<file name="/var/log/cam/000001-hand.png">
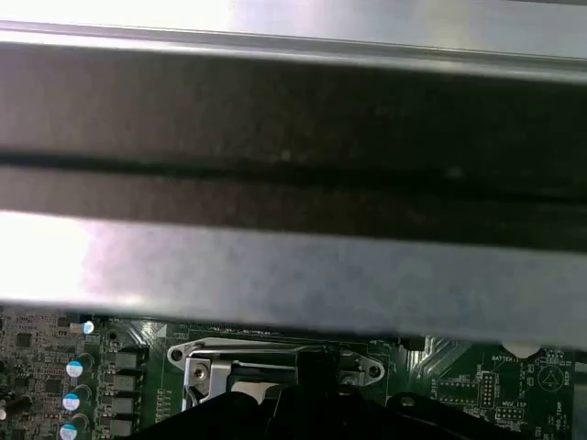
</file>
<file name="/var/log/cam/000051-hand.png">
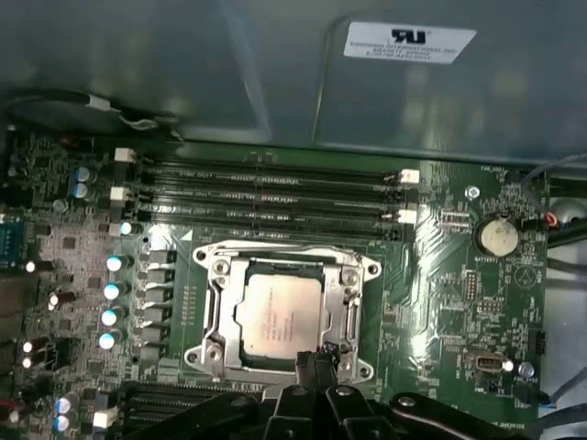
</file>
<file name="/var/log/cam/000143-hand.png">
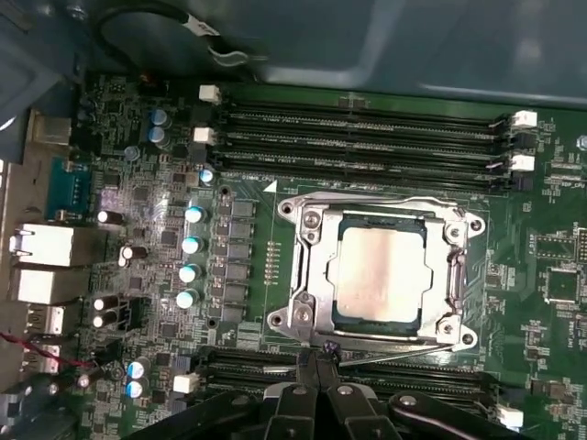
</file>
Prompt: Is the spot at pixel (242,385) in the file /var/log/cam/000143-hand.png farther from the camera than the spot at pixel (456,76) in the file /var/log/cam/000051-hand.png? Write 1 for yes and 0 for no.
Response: 1

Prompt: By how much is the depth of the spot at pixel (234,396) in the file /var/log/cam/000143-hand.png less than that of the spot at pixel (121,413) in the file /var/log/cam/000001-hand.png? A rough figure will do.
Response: 6 cm.

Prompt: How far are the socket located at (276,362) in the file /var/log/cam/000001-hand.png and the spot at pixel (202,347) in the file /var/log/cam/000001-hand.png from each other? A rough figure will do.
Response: 4 cm.

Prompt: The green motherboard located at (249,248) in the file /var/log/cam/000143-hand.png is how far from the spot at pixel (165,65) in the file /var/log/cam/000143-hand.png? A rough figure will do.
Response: 10 cm.

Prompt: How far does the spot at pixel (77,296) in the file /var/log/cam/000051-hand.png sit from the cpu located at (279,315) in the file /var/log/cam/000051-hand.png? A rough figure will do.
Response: 11 cm.

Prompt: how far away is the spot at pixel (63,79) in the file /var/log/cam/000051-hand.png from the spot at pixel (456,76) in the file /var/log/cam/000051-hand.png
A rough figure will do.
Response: 14 cm.

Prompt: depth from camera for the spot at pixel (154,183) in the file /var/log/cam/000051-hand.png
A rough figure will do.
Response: 20 cm.

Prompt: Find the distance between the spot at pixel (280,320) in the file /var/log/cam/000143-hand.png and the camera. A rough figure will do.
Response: 18 cm.

